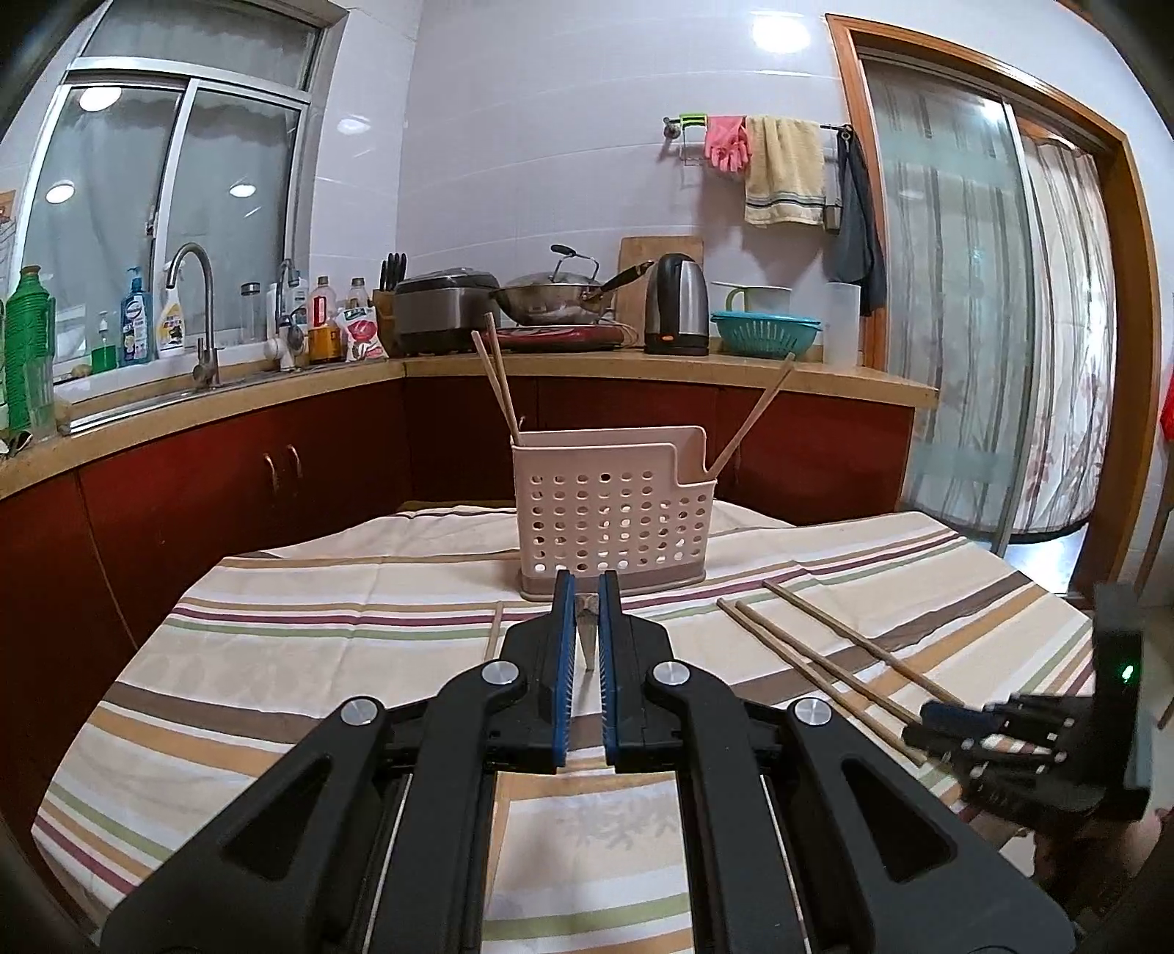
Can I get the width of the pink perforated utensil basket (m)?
0.178m.
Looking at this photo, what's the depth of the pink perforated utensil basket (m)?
0.385m.
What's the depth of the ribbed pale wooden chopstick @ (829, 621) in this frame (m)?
0.349m.
